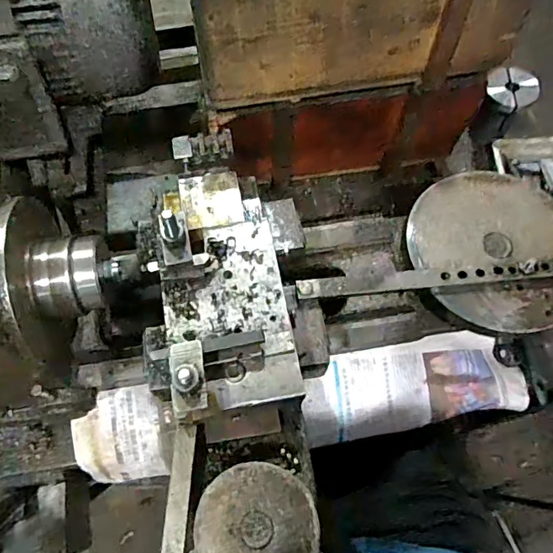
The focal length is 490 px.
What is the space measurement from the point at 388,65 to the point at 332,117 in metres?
0.130

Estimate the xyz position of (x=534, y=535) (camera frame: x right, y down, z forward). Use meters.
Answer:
(0.615, 0.622, 1.246)

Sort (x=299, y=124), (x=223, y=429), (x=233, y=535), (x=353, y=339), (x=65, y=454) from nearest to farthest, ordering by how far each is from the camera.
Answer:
(x=233, y=535)
(x=223, y=429)
(x=353, y=339)
(x=65, y=454)
(x=299, y=124)

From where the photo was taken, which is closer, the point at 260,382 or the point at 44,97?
the point at 260,382

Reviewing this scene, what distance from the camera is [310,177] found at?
0.731 metres

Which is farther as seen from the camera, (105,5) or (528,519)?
(528,519)

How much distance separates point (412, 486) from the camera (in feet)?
1.933

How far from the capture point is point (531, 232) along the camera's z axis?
548 millimetres

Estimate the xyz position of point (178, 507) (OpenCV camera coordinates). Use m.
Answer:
(-0.082, 0.187, 0.397)

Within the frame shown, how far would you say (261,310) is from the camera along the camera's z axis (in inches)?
17.51

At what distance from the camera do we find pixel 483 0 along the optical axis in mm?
520

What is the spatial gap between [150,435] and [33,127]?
391mm

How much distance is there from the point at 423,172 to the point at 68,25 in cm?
51.6

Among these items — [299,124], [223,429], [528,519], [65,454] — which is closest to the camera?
[223,429]

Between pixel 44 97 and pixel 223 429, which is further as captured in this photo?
pixel 44 97

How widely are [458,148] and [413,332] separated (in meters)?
0.364

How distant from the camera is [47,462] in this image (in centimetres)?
58.3

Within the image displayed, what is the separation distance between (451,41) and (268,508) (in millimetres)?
511

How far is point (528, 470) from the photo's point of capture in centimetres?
129.1

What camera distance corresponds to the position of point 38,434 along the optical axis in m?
0.590

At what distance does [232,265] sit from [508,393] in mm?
377

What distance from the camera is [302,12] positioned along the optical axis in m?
0.481

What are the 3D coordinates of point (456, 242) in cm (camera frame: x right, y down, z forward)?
(18.9, -3.8, 53.7)
